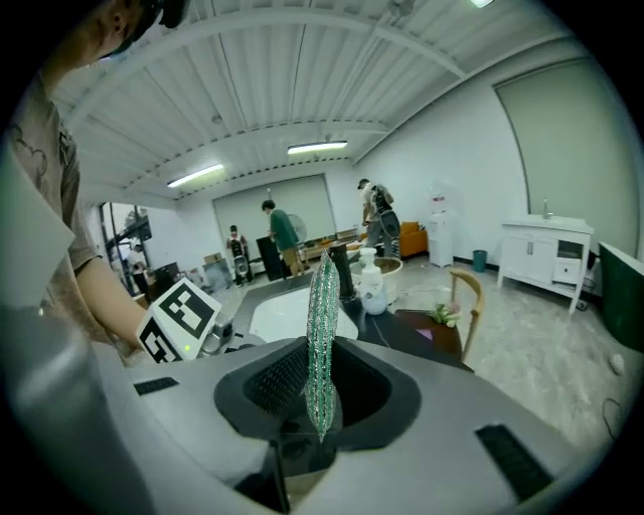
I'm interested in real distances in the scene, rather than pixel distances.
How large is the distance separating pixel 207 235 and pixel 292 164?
124.81 inches

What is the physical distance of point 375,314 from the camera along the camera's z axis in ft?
1.222

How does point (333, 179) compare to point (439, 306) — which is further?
point (333, 179)

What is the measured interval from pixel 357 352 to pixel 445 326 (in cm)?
82.6

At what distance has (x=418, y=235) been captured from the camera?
2676 millimetres

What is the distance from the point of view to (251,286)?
341.8cm

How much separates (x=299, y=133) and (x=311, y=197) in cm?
220.0

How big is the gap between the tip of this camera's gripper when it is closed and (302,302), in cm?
51.0

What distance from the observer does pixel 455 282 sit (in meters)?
0.640

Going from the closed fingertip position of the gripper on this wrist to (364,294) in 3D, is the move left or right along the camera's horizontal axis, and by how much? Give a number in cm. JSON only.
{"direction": "right", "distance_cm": 11.3}

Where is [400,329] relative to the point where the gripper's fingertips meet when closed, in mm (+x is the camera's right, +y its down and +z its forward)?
(183, 96, 195)

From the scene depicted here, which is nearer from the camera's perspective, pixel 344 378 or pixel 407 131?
pixel 344 378

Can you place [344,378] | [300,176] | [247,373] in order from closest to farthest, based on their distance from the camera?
[247,373] → [344,378] → [300,176]

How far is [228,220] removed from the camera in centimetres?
387.6

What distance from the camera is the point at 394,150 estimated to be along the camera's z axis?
267.1cm

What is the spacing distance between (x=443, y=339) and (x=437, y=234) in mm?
2154

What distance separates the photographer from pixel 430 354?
8.52 inches

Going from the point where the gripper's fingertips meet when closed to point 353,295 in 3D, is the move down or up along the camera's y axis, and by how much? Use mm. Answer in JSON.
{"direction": "down", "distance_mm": 56}

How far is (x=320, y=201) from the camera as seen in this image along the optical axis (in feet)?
14.380

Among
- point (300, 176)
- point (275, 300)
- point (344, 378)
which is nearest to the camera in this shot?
point (344, 378)

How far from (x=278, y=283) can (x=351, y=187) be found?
4477 millimetres

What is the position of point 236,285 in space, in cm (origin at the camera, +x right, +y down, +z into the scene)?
(-223.5, 58.5, 363.6)

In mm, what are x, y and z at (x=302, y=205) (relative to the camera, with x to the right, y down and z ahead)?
(-597, -1696, 4309)

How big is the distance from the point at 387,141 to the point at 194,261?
6.011m

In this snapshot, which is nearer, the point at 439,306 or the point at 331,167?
the point at 439,306

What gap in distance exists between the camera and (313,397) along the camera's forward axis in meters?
0.090

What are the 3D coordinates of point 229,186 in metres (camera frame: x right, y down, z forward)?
(-2.600, -2.146, 3.608)
